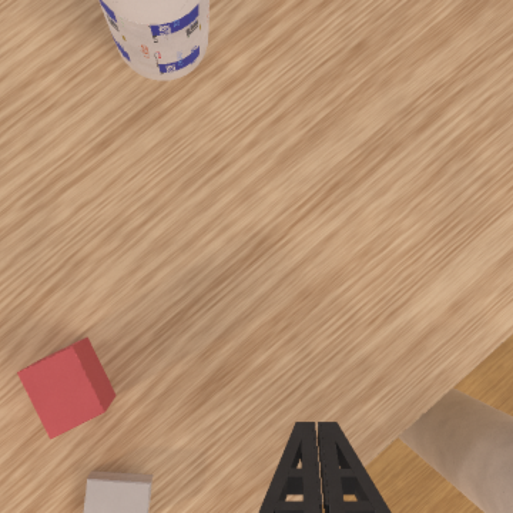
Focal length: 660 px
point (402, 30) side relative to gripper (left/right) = right
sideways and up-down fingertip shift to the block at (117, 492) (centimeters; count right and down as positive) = (-12.2, 18.1)
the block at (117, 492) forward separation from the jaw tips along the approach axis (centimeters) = 22.0
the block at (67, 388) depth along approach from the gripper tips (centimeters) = 20.5
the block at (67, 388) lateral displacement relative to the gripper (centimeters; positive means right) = -14.3
